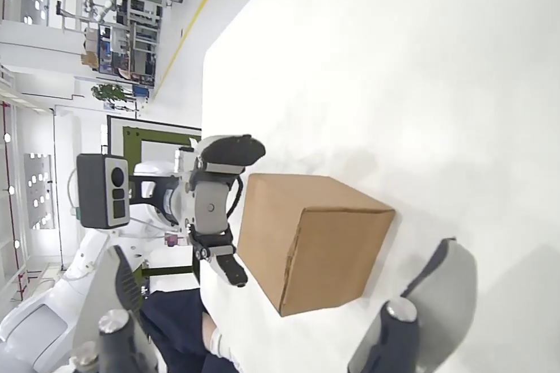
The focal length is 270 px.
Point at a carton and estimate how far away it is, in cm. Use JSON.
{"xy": [310, 239], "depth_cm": 17.3}
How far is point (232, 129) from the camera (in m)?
0.45
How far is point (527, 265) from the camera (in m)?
0.12
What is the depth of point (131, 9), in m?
3.89
